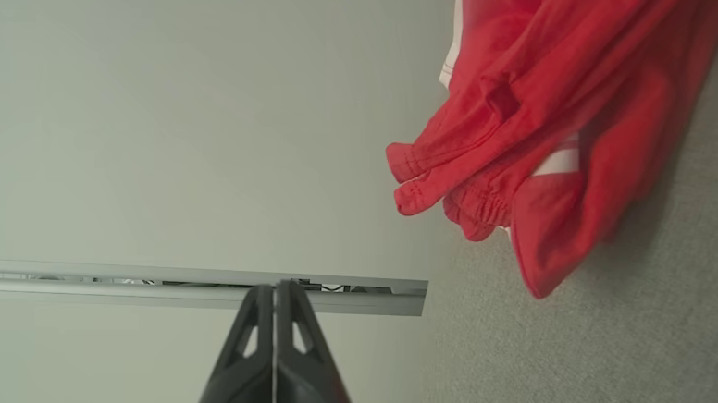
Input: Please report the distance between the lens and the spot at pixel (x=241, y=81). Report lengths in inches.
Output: 20.9 inches
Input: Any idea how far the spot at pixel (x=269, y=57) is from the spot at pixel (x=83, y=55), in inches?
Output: 8.3 inches
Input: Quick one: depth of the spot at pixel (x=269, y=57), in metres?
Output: 0.528 metres
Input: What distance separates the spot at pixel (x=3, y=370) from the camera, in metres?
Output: 0.581 metres
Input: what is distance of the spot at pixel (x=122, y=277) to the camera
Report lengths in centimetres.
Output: 57.9 centimetres
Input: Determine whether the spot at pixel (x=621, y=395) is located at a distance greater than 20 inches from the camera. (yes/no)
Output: No
